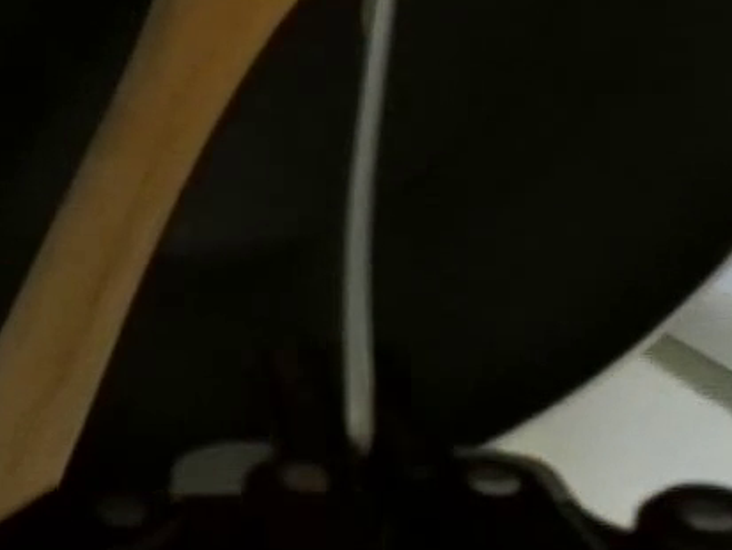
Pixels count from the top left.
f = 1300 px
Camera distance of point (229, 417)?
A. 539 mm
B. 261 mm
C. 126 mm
B
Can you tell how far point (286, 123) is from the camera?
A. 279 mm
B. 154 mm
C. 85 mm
A
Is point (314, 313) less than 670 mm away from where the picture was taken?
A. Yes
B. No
A
